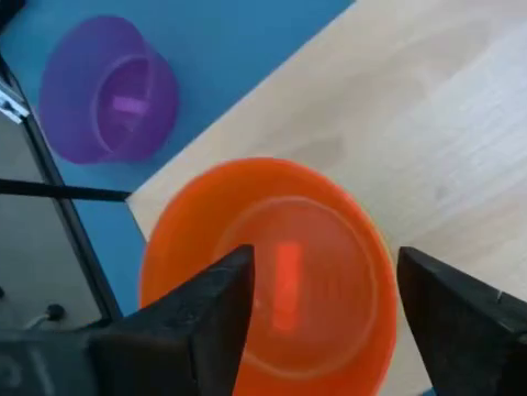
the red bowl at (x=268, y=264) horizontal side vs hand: left
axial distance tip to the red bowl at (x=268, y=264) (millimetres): 70
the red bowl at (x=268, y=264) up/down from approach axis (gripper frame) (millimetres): down by 43
